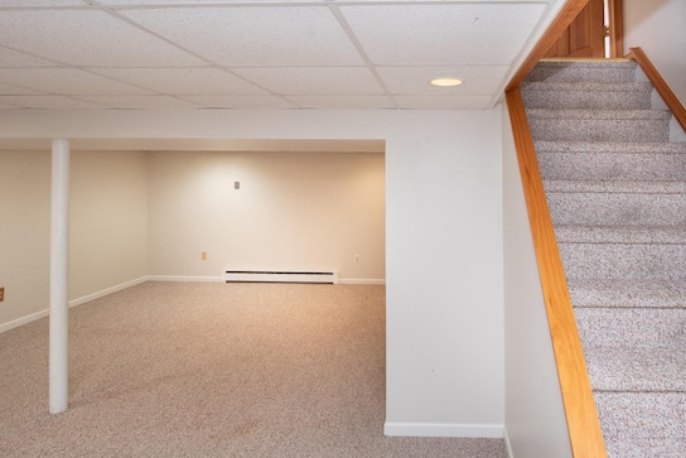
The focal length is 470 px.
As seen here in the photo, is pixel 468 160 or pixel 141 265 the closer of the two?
pixel 468 160

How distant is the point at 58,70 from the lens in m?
2.09

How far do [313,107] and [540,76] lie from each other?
5.74 feet

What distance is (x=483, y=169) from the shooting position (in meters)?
3.00

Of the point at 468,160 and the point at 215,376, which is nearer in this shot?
the point at 468,160

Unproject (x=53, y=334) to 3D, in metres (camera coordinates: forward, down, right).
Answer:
(3.28, 0.74, -2.03)

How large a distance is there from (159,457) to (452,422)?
1.80 m

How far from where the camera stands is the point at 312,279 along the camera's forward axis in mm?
7458

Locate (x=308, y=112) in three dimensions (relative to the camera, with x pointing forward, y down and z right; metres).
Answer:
(3.07, -0.76, -0.23)

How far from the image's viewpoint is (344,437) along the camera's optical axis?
3.00m

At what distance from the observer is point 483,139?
2999 mm

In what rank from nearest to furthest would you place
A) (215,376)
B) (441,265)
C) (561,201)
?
(561,201), (441,265), (215,376)

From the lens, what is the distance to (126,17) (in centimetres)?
145

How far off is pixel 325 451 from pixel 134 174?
18.8 feet

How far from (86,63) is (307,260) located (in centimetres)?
566

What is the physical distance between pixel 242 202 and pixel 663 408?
6.54m

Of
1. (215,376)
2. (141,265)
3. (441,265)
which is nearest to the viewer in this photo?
(441,265)

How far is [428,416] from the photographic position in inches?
122

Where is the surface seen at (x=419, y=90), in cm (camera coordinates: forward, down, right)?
(246, -73, 40)

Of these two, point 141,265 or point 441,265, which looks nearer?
point 441,265

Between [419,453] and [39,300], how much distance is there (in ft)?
15.7

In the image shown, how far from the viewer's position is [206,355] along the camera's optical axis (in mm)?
4394

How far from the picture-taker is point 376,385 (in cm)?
375
